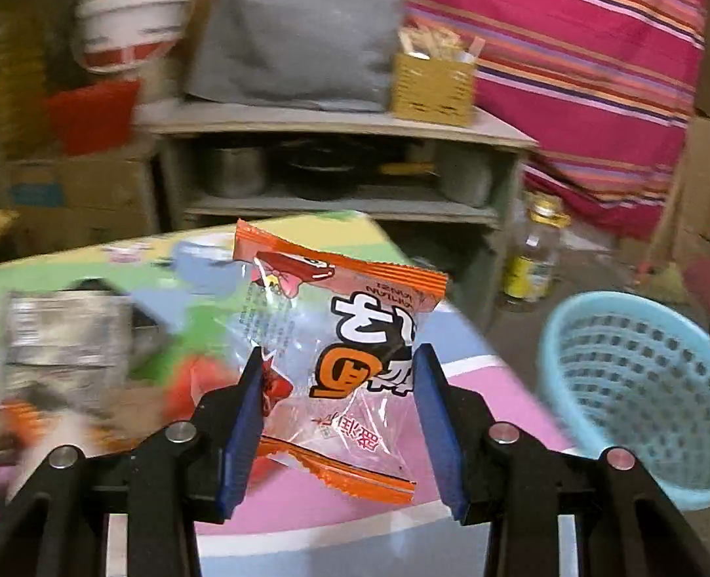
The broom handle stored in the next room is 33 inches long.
### If I'm looking through this camera, how far away is the light blue basket located at (646, 398), in inches?
15

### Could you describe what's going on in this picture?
Two black gripper fingers with blue inner pads are holding a clear and orange snack packet above a colorful table. Behind it are a low shelf with pots and a small yellow basket on top, and a striped pink cloth hanging on the right. A light blue plastic basket stands on the floor to the right, and some blurry items lie on the left of the table.

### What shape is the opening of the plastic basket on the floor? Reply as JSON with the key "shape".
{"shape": "round"}

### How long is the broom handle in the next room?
33 inches

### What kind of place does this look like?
It looks like a cluttered indoor room used for storage or household things.

